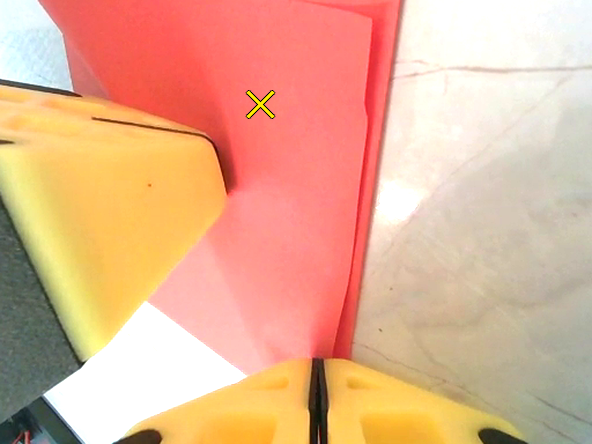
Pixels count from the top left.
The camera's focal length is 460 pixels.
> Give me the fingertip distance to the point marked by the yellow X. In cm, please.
roughly 5.6 centimetres
